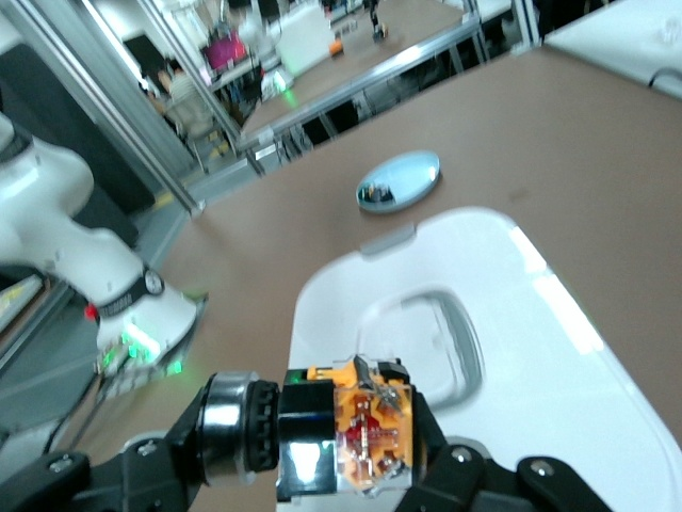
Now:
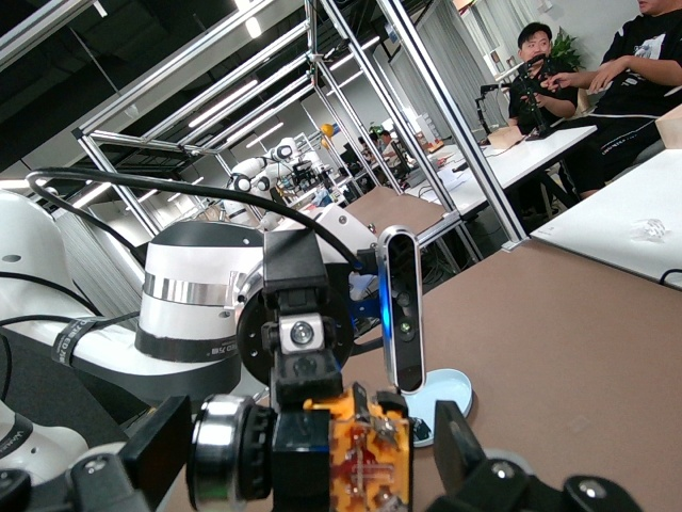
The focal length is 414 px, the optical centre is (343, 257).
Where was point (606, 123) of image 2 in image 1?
out of view
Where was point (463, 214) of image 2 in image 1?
[483, 22]
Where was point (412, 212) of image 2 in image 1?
[432, 15]
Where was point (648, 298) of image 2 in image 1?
[630, 98]
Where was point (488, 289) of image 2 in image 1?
[484, 90]
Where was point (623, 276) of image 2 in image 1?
[617, 80]
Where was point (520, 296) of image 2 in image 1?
[512, 96]
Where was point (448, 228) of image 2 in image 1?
[465, 37]
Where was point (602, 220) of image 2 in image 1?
[624, 25]
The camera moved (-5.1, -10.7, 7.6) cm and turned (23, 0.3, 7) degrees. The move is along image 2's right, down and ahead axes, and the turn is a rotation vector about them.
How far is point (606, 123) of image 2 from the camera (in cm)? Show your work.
Match in image 1: out of view, so can't triangulate
Estimated depth ≈ 220.1 cm
